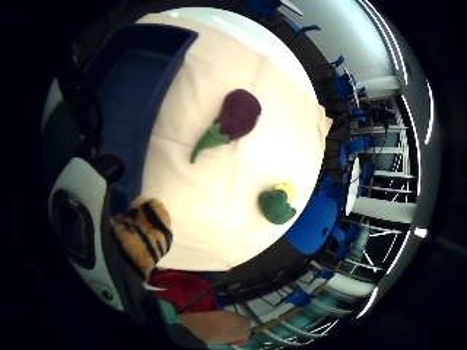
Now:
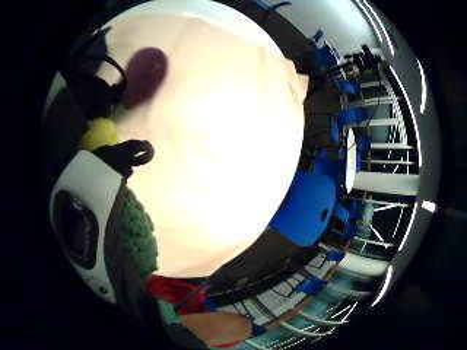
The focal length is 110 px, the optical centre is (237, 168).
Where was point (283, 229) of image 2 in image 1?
[291, 239]
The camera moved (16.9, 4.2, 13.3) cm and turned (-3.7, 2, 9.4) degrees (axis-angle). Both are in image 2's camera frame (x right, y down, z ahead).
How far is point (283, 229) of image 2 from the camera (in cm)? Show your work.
In image 1: (291, 239)
Lens distortion: too large to triangulate
Depth by eye ≈ 55.9 cm
